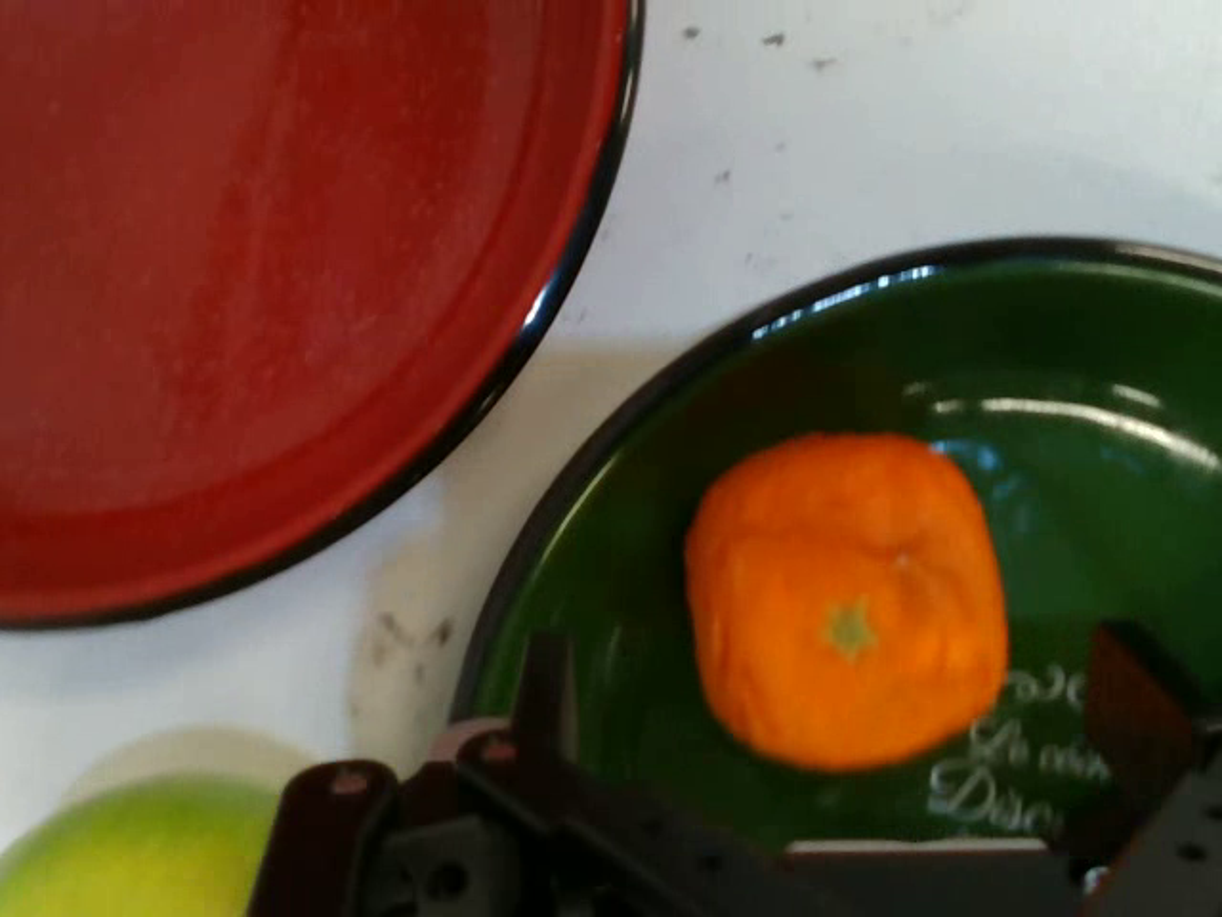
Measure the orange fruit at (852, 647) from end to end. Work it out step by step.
True span ≈ 5.9 cm
Edge pixels: (822, 435), (870, 766)
Span in pixels = √((870 - 822)² + (766 - 435)²) = 334 px
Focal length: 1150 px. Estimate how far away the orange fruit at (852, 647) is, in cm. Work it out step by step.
Distance = focal length · true span / span in pixels = 1150 · 5.9 / 334 = 20.3 cm
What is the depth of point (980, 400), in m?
0.24
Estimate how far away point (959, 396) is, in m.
0.24
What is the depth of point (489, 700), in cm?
22.0
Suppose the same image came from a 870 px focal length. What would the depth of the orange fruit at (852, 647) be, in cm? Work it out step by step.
Distance = focal length · true span / span in pixels = 870 · 5.9 / 334 = 15.4 cm
